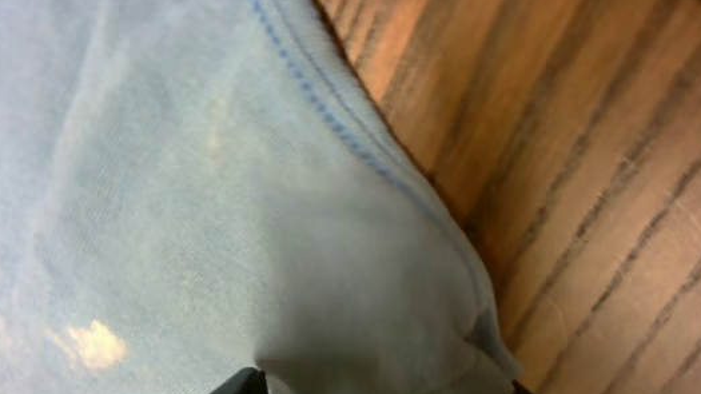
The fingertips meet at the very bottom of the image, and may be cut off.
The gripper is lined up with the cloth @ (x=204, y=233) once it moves 1.5 in to the left and 1.2 in up.
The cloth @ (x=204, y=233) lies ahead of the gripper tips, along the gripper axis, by 0.6 in.
